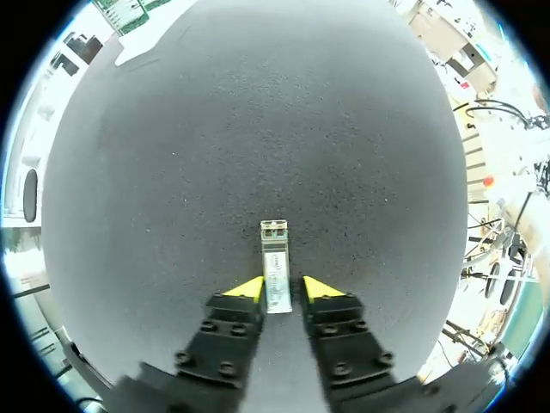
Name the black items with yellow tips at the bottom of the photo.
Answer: gripper fingers
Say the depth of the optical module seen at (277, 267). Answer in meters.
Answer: 0.099 m.
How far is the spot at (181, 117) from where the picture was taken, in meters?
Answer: 0.104 m.
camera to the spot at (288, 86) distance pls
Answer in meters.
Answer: 0.108 m.
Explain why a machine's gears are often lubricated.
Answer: Lubrication reduces friction and wear between the gear teeth.
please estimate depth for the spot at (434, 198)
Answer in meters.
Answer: 0.110 m.
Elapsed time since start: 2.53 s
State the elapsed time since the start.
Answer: The elapsed time is 2.53 s.
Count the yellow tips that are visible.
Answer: two
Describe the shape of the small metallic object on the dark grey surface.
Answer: It is a long, narrow rectangle.
